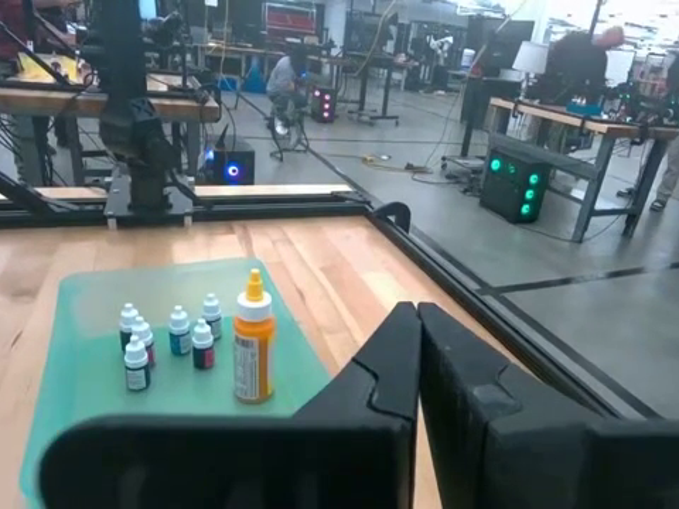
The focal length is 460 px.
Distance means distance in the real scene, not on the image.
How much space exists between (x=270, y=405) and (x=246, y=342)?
6.6 centimetres

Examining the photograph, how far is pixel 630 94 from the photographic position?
288.9 cm

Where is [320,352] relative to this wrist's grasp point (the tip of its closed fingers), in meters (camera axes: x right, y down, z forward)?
(-0.037, 0.084, 0.373)

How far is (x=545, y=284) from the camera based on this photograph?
254.0cm

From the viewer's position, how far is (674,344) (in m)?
2.065

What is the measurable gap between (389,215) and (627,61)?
3573mm

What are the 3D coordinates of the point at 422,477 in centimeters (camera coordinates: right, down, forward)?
(6.3, 16.8, 34.3)

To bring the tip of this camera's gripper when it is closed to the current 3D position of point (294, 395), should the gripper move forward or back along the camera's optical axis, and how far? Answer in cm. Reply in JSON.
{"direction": "forward", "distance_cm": 31.0}

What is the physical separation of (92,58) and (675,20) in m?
4.293

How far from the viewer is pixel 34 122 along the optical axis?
167.6 centimetres

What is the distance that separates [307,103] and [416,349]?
527.3 cm

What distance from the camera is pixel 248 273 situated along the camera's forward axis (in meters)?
0.513

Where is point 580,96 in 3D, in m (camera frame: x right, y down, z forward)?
(1.614, -1.056, 2.937)

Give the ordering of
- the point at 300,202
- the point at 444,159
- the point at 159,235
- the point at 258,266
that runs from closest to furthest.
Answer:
the point at 258,266, the point at 159,235, the point at 300,202, the point at 444,159

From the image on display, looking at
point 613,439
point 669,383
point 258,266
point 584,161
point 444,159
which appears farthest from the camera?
point 444,159

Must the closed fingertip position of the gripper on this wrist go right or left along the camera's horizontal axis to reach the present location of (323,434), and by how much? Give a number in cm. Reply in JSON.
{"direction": "left", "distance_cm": 1.9}

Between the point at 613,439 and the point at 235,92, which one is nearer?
the point at 613,439

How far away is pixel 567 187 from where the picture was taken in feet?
12.015

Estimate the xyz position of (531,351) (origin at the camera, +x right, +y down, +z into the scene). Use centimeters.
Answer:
(20.9, 10.6, 48.6)

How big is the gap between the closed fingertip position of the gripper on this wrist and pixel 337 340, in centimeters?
40.3

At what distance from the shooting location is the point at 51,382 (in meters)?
0.340

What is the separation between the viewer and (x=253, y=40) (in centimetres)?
470.5

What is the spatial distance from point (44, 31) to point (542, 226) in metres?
3.194

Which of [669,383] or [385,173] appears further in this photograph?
[385,173]

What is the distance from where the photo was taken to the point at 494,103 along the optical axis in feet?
10.394

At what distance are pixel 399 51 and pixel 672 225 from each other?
125.49 inches

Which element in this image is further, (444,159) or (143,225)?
(444,159)
